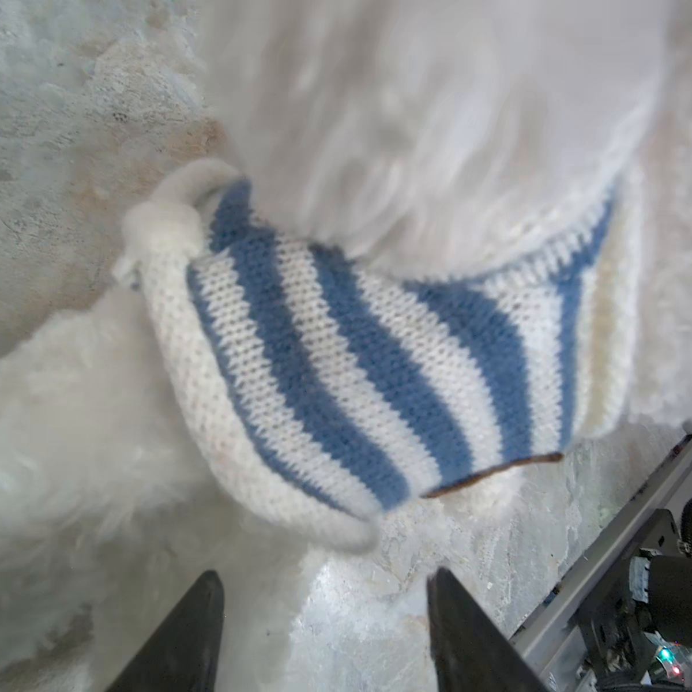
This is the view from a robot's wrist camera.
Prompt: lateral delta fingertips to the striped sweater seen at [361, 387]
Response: 8 mm right

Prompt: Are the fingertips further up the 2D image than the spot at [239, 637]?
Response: yes

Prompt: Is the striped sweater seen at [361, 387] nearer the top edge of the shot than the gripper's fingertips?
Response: yes

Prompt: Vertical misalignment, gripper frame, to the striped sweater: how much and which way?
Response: 50 mm up

